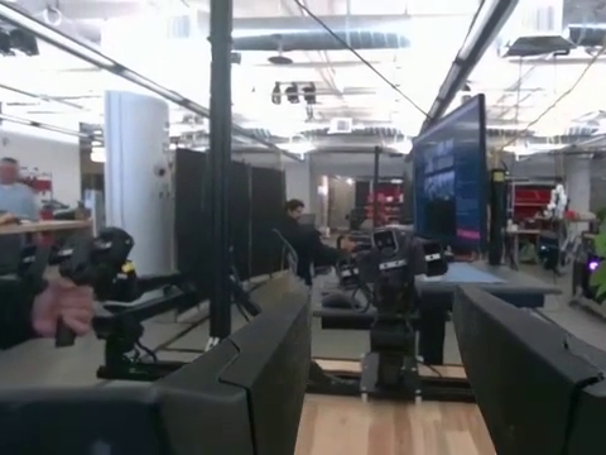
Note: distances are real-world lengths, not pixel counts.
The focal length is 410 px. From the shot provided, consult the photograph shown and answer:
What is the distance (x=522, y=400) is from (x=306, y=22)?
13.340ft

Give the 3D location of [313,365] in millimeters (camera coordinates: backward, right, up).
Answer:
(-865, 24, -291)

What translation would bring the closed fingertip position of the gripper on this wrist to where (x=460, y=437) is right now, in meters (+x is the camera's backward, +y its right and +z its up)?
(-0.560, 0.245, -0.338)

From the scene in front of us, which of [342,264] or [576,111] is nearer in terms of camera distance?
[342,264]

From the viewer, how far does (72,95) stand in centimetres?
472.9

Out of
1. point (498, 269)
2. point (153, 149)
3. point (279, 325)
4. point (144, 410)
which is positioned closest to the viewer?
point (144, 410)

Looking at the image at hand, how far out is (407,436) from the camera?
2.228ft

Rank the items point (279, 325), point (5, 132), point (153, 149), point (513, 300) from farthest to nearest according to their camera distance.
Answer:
point (5, 132) > point (153, 149) > point (513, 300) > point (279, 325)

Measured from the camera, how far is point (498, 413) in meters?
0.078

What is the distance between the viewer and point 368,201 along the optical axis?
16.801 feet

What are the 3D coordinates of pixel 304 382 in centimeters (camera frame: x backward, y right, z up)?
(-9.3, 0.1, -3.5)

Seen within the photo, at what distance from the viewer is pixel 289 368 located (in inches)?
3.14

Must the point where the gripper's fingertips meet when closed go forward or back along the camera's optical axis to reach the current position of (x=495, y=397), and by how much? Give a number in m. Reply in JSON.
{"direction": "back", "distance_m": 0.028}

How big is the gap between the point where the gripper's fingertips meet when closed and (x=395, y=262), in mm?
610

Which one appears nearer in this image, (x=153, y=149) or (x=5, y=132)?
(x=153, y=149)

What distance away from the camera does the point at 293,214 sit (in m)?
4.959

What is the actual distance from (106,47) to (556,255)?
5.546m

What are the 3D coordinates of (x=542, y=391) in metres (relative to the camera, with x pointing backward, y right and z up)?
(-0.063, 0.039, -0.027)

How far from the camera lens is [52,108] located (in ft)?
15.725

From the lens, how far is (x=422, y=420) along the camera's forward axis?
2.400 feet

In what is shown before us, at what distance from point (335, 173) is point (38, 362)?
3.513m

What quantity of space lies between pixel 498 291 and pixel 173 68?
3.971m

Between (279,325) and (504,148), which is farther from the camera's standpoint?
(504,148)

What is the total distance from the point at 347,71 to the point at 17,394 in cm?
515.2

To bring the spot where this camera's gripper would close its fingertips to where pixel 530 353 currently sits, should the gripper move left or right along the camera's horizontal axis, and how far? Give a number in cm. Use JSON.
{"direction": "right", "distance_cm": 1.7}

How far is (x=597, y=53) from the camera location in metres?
3.880

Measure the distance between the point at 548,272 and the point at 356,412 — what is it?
17.389 feet
